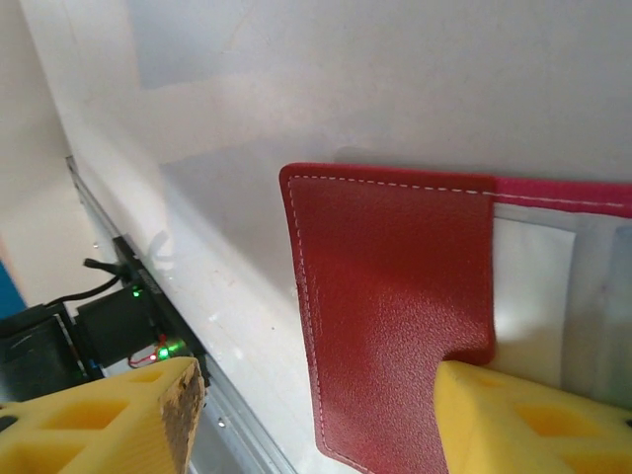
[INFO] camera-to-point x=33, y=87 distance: 46 centimeters
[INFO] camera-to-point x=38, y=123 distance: 49 centimeters
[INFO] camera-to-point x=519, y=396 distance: 7 centimeters
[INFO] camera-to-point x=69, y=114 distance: 41 centimeters
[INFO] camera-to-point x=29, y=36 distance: 42 centimeters
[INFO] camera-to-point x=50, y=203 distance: 55 centimeters
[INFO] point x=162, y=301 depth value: 34 centimeters
